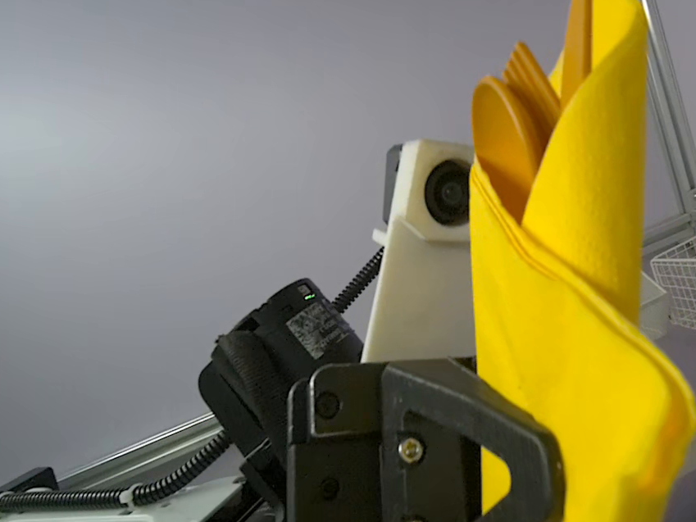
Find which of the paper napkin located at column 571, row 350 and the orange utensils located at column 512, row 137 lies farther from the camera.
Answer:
orange utensils
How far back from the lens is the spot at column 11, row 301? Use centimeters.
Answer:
74.5
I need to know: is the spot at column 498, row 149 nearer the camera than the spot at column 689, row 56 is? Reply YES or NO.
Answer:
YES.
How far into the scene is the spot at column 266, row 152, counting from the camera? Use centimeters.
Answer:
73.6
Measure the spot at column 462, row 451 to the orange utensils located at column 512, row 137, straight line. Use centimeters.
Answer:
8.3
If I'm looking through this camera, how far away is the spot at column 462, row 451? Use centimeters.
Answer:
15.4
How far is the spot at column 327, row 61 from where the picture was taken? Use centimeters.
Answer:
73.2
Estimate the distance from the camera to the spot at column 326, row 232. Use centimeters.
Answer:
73.7
